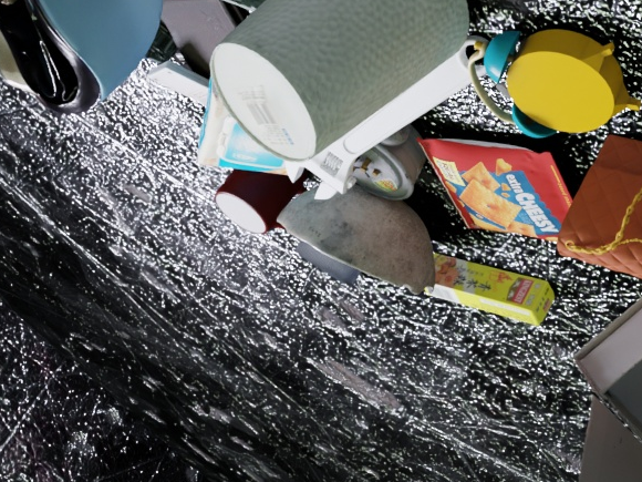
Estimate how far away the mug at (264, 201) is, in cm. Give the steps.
Endpoints: (216, 191), (303, 191)
True span ≈ 9.9 cm
Span in the image = 303 - 216 = 87 px
Focal length ≈ 1020 px
Depth = focal length · true span / span in the image = 1020 · 9.9 / 87 = 116.1 cm
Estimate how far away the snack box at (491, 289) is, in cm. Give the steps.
Endpoints: (435, 275), (552, 305)
True span ≈ 13.1 cm
Span in the image = √((552 - 435)² + (305 - 275)²) = 121 px
Depth = focal length · true span / span in the image = 1020 · 13.1 / 121 = 110.4 cm
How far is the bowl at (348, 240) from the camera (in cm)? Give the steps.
Endpoints: (277, 218), (435, 280)
True span ≈ 17.8 cm
Span in the image = √((435 - 277)² + (280 - 218)²) = 170 px
Depth = focal length · true span / span in the image = 1020 · 17.8 / 170 = 106.8 cm
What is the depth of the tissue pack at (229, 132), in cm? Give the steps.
Endpoints: (215, 78), (215, 166)
True span ≈ 8.8 cm
Span in the image = 166 - 78 = 88 px
Depth = focal length · true span / span in the image = 1020 · 8.8 / 88 = 102.0 cm
